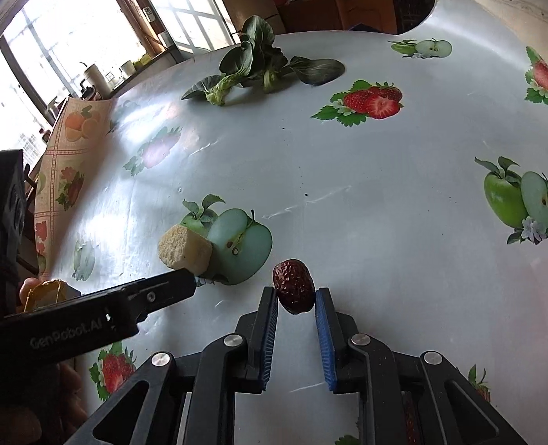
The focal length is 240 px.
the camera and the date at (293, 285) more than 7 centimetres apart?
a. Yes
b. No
a
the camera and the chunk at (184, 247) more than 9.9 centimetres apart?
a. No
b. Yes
b
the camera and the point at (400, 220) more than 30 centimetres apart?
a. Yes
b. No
b
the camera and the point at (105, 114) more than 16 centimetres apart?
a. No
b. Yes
b
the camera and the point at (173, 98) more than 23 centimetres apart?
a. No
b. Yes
b
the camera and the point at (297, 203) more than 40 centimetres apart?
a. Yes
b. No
b
